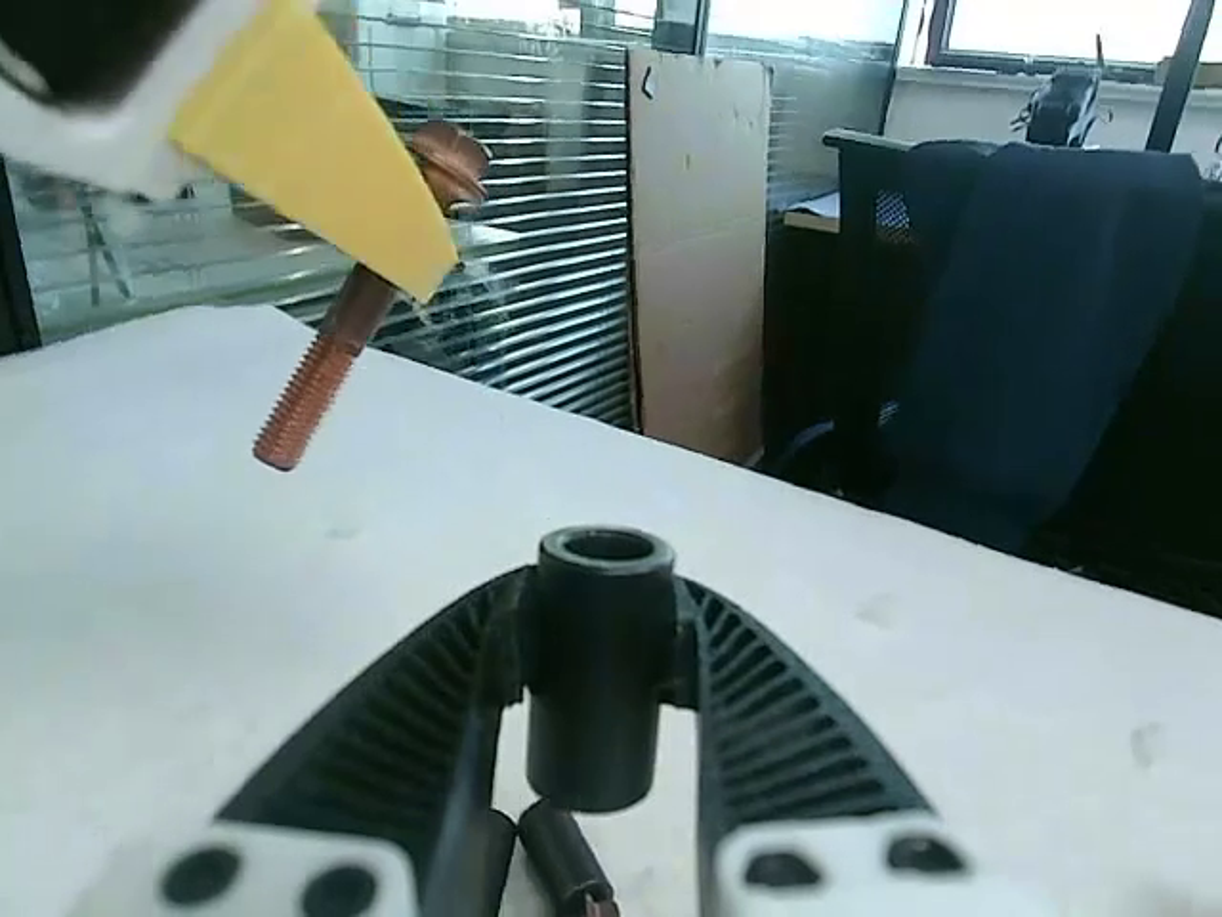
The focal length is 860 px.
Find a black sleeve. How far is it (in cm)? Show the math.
Pixel: (604, 658)
Endpoints: (563, 807), (621, 528)
Apparent size = sqrt((621 - 563)^2 + (807 - 528)^2) = 285 px
Real size: about 4.2 cm
Depth = focal length * real size / apparent size = 860 * 4.2 / 285 = 12.7 cm
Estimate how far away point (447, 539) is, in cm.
41.8
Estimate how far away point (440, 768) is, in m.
0.09
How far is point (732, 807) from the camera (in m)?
0.08
